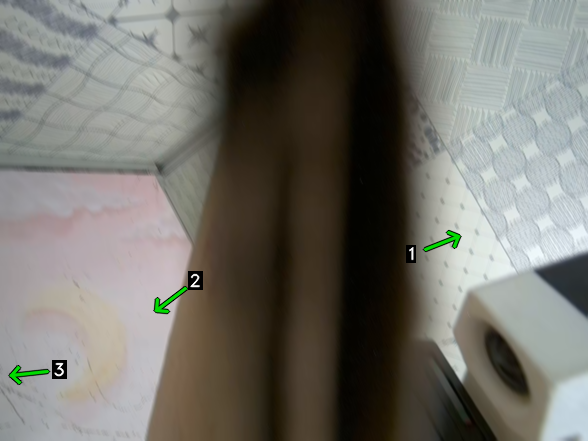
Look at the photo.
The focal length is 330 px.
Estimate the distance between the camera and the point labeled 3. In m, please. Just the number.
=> 0.377
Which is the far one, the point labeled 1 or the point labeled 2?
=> point labeled 1
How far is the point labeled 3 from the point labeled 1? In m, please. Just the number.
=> 0.761
